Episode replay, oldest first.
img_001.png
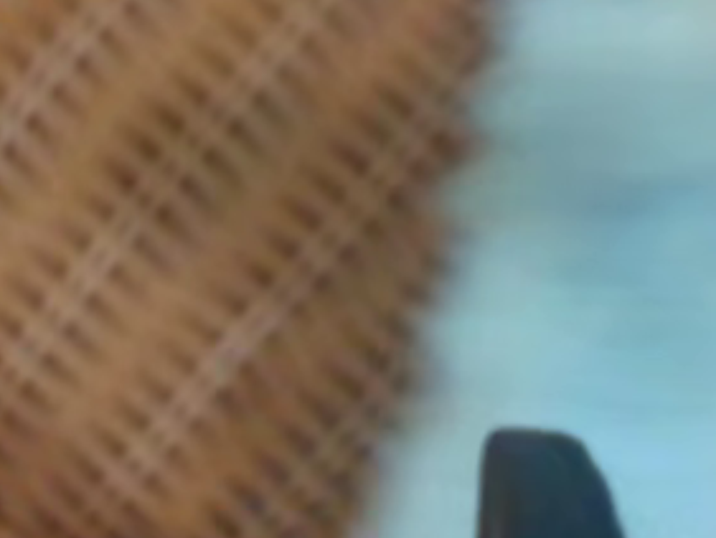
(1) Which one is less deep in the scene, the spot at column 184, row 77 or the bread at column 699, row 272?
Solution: The bread at column 699, row 272.
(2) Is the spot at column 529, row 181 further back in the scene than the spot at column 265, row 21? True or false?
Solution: False.
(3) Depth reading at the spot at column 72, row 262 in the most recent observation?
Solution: Roughly 23.1 centimeters.
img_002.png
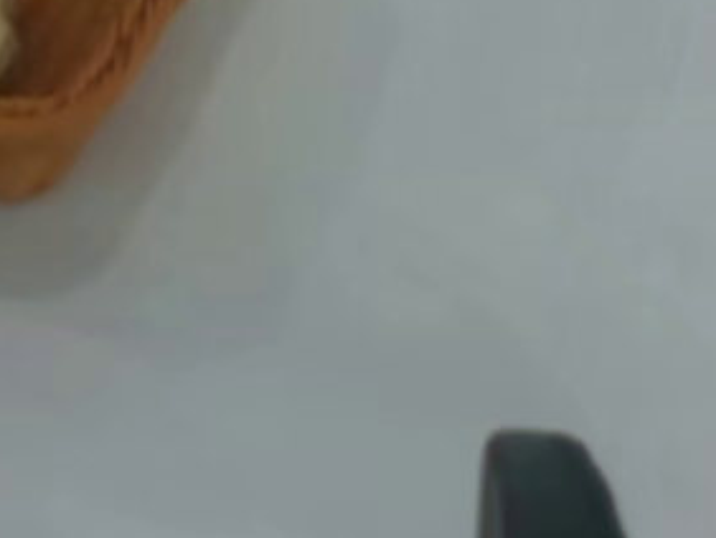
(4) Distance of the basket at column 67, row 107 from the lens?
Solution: Roughly 44.6 centimeters.
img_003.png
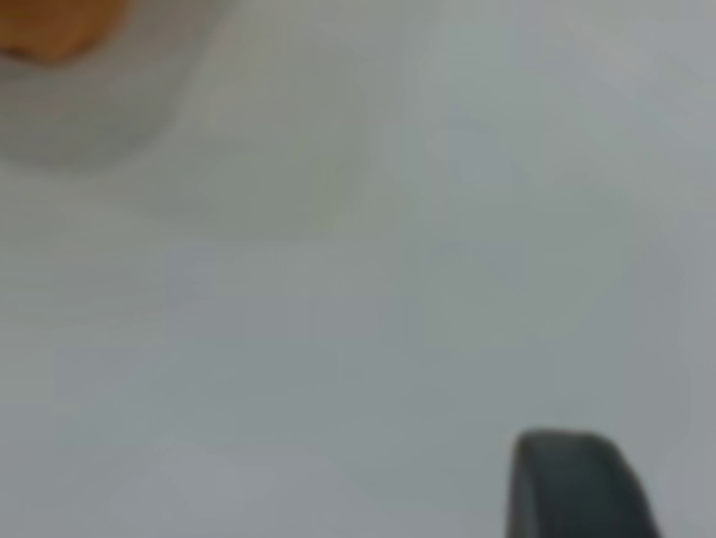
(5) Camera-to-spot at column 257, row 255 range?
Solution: Roughly 46.2 centimeters.
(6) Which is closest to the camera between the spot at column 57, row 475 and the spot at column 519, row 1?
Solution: The spot at column 57, row 475.
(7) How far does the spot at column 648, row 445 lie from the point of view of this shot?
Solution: Roughly 45.8 centimeters.
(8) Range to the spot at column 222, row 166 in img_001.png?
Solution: Roughly 23.3 centimeters.
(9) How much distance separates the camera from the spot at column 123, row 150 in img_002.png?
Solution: Roughly 55.6 centimeters.
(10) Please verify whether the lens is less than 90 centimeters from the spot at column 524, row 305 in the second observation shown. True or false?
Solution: True.
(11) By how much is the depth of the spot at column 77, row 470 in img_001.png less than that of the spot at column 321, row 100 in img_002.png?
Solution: 35.6 centimeters.
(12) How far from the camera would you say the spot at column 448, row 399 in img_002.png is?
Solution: Roughly 53.0 centimeters.
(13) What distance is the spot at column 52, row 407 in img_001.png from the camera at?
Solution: Roughly 23.2 centimeters.
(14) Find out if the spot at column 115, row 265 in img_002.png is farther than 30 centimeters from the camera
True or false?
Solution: True.
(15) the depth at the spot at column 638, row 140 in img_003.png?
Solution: Roughly 50.6 centimeters.
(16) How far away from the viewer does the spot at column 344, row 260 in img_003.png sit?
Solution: Roughly 46.7 centimeters.
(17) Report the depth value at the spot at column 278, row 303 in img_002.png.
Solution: Roughly 53.5 centimeters.
